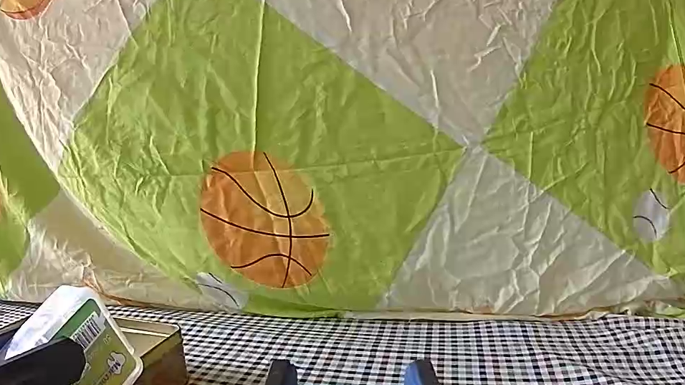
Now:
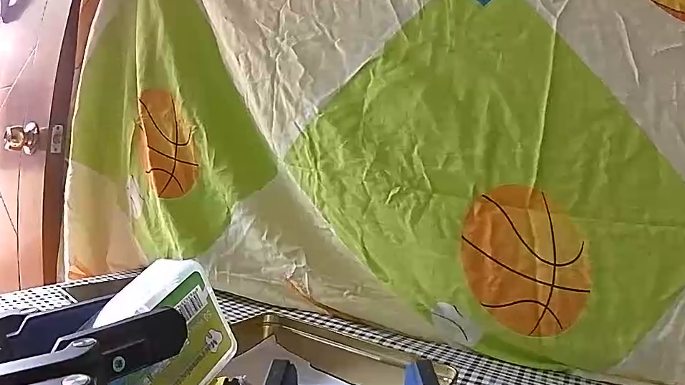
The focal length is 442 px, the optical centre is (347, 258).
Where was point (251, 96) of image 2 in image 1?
[27, 123]
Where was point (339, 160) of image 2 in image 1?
[95, 165]
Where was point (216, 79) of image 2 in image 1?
[1, 114]
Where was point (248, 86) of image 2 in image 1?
[24, 115]
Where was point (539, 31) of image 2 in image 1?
[249, 5]
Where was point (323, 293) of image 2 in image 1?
[110, 286]
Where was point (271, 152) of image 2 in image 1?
[50, 170]
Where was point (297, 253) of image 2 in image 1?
[83, 255]
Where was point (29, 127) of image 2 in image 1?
out of view
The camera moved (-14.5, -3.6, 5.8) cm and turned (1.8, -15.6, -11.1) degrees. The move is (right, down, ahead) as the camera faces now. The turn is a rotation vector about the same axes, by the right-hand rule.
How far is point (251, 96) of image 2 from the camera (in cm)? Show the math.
Same point in image 1: (27, 123)
Lens distortion: too large to triangulate
Depth by eye ≈ 54.8 cm
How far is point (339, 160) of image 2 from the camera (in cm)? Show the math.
Same point in image 1: (95, 165)
Lens distortion: too large to triangulate
Depth by eye ≈ 51.1 cm
